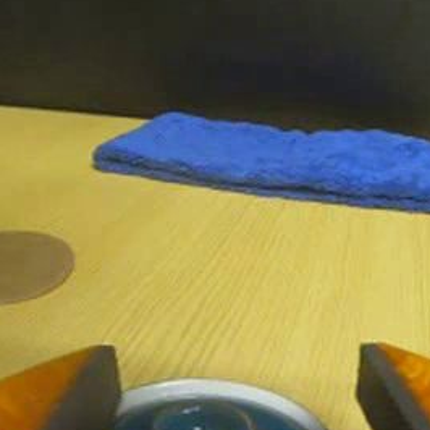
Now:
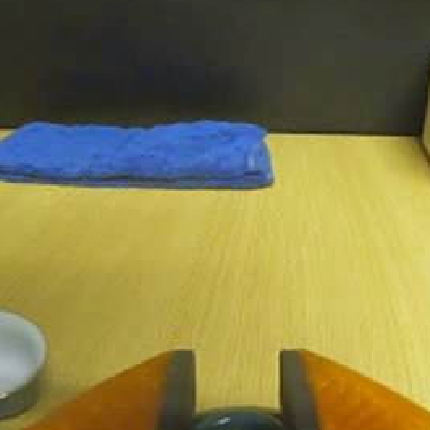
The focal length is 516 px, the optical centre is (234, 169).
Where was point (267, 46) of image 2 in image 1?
out of view
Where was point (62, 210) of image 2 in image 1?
[238, 215]
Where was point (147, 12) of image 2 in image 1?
out of view
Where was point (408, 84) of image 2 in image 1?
out of view
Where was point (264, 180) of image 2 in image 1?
out of view
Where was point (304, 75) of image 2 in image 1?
out of view
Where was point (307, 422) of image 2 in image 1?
on the gripper
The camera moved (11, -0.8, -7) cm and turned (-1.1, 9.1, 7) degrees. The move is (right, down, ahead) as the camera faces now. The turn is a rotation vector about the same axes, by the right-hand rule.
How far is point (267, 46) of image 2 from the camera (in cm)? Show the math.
Same point in image 1: out of view, so can't triangulate
Depth by eye ≈ 62.0 cm
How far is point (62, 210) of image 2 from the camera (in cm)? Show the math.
Same point in image 1: (238, 215)
Lens distortion: too large to triangulate
Depth by eye ≈ 48.4 cm
